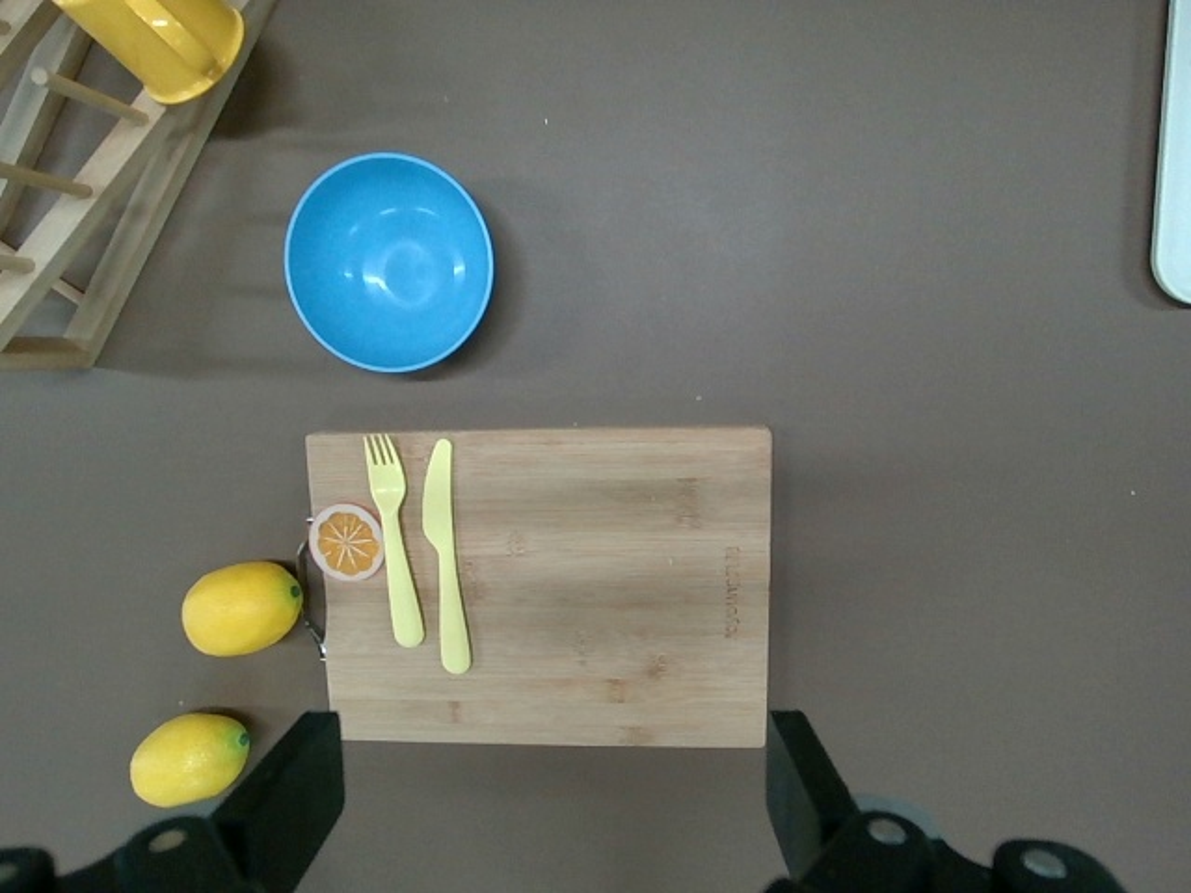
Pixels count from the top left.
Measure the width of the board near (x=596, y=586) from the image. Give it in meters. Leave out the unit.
0.326
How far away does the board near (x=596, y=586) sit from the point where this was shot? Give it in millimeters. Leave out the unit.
520
